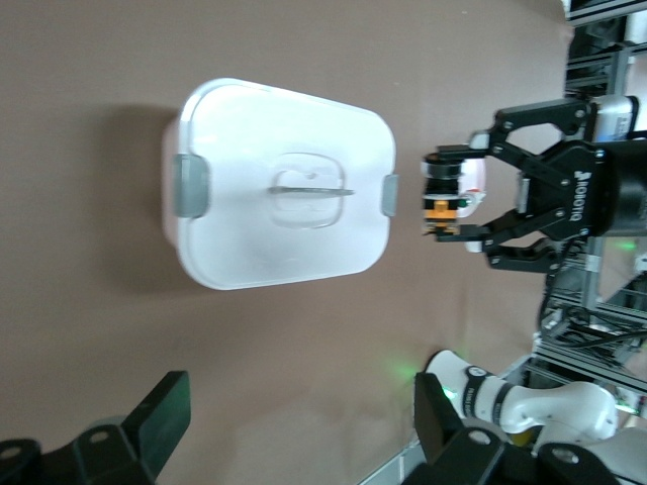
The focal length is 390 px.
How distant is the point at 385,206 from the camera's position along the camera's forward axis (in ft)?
1.987

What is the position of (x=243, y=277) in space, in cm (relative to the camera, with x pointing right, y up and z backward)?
(-9.9, -3.6, -46.6)

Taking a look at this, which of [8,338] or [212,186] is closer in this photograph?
[212,186]

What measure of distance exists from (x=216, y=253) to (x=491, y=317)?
1060 mm

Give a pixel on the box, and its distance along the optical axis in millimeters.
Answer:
[284,243], 498 millimeters

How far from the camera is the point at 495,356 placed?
1.308 meters

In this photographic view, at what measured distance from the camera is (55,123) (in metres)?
0.451

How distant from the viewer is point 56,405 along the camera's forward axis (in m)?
0.498

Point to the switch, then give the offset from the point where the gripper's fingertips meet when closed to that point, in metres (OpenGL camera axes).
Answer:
[441,197], offset (0.113, 0.106, -0.185)

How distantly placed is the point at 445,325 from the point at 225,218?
80.9 centimetres

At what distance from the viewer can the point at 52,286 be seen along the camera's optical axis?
47.5 cm

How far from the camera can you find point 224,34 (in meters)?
0.559

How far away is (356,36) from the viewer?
2.341 feet

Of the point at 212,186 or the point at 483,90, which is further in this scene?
the point at 483,90

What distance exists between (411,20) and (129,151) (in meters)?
0.623

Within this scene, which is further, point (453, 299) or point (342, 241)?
point (453, 299)

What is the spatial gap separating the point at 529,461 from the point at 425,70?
0.883 metres

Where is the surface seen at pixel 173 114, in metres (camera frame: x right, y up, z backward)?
(-0.209, 0.181, -0.532)

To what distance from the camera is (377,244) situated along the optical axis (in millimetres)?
610
